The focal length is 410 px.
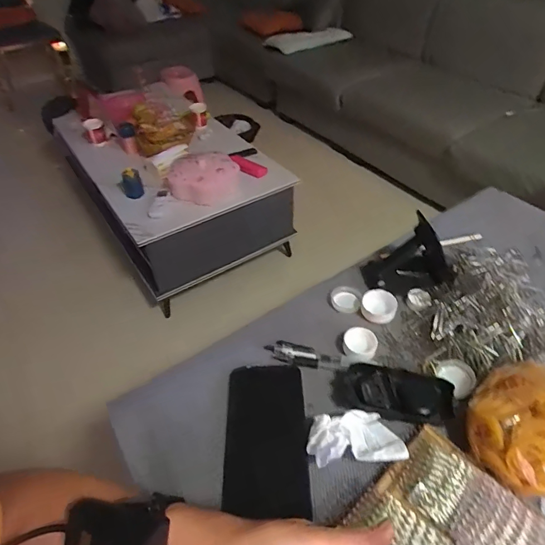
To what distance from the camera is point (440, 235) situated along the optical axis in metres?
0.673

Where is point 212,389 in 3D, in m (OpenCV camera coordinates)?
(-0.067, 0.131, 0.460)

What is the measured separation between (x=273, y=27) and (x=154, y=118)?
1.406 meters

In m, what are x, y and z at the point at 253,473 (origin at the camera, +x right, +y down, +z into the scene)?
(-0.019, 0.209, 0.427)

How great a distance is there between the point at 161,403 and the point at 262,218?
3.428 feet

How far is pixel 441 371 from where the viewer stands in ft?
1.543

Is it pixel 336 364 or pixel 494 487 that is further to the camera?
pixel 336 364

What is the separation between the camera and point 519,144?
185.5 cm

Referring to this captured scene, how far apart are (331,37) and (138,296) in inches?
77.51

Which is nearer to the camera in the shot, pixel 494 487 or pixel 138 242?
pixel 494 487

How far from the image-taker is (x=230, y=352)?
0.488m

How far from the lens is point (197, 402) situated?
0.452 meters

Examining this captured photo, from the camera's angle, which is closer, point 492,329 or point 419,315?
point 492,329

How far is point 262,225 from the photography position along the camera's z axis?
1.449m

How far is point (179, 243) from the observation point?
1.288 metres

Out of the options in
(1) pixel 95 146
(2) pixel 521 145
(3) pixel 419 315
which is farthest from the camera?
(2) pixel 521 145

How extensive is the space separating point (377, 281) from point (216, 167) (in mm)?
920

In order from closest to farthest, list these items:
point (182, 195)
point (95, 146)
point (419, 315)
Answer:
point (419, 315) < point (182, 195) < point (95, 146)

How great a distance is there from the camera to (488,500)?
35.9cm

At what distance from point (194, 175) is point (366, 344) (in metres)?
0.992

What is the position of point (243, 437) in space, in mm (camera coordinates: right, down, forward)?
(-30, 175, 436)

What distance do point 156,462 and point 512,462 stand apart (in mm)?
336

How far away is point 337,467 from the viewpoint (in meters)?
0.402
